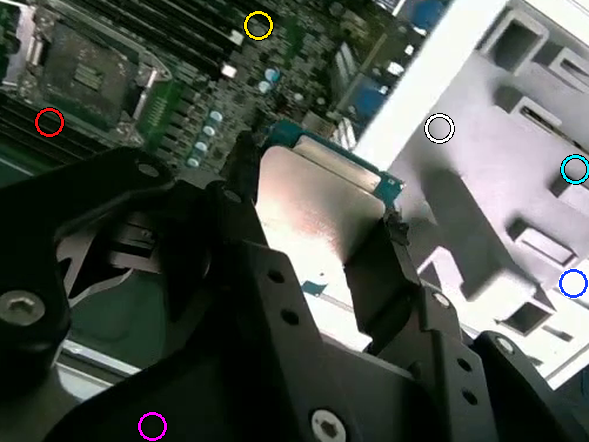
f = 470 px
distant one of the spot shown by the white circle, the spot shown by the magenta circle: the spot shown by the white circle
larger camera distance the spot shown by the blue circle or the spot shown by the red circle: the spot shown by the blue circle
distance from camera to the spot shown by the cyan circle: 37 cm
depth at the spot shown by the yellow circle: 31 cm
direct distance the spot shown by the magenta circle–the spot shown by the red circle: 34 cm
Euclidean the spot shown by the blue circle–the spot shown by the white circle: 21 cm
